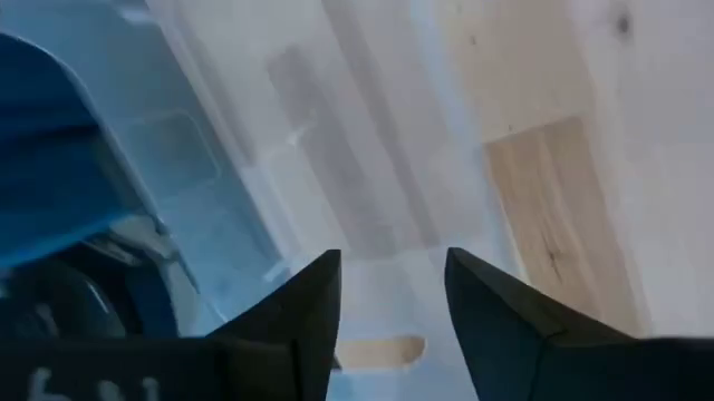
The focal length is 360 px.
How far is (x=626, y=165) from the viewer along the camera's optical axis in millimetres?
136

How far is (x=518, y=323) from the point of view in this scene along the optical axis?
0.212 feet

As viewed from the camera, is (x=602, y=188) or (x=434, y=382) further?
(x=434, y=382)

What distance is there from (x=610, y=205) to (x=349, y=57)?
0.419 feet

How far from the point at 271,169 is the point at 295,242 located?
0.050 metres

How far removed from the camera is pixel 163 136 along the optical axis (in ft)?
0.660

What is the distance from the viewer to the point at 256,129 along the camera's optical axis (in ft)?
0.681

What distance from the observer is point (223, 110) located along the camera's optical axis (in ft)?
0.693

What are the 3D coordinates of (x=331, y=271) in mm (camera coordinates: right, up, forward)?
(-7, -17, 86)

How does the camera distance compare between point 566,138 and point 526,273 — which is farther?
point 526,273

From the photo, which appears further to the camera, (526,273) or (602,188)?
(526,273)

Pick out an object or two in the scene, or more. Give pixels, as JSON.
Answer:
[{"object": "clear basket", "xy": [336, 167]}]

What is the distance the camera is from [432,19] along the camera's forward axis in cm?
14.4

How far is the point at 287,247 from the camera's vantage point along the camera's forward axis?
0.784ft

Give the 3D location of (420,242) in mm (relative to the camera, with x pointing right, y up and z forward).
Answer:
(31, -22, 192)

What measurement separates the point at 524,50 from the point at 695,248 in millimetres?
101

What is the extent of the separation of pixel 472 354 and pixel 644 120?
10.8cm

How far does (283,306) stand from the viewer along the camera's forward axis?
0.222ft
